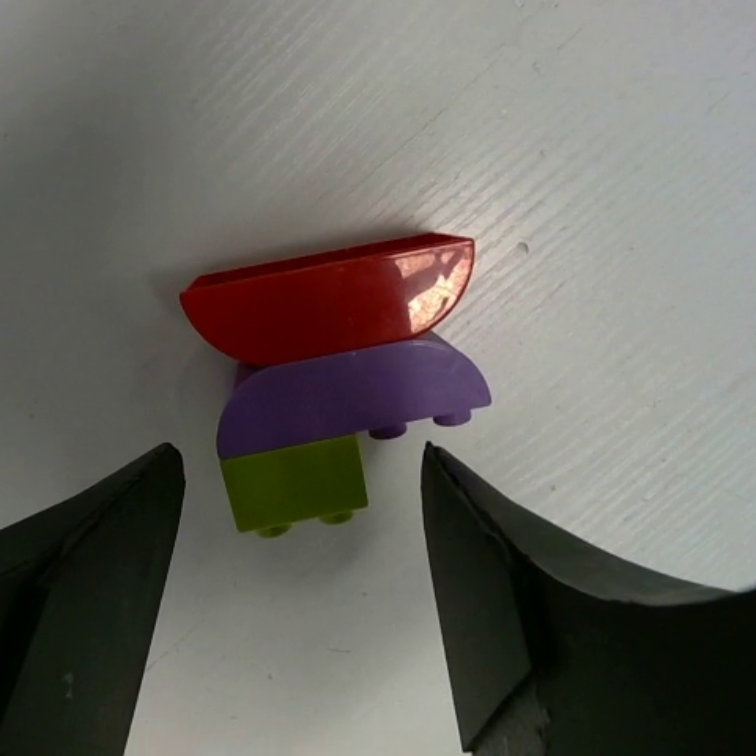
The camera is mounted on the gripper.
- approx. length of the yellow-green block: 3 centimeters.
- the yellow-green block range from camera: 14 centimeters.
